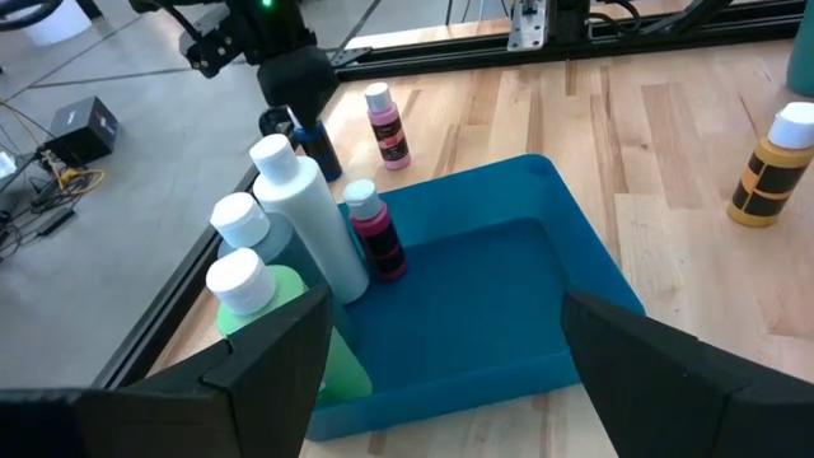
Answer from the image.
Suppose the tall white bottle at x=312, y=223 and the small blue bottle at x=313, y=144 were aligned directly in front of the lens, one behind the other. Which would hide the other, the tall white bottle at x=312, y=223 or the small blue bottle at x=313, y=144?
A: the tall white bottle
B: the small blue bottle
A

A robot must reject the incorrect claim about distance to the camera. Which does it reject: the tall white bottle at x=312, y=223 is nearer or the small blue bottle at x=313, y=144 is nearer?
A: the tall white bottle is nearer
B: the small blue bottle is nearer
B

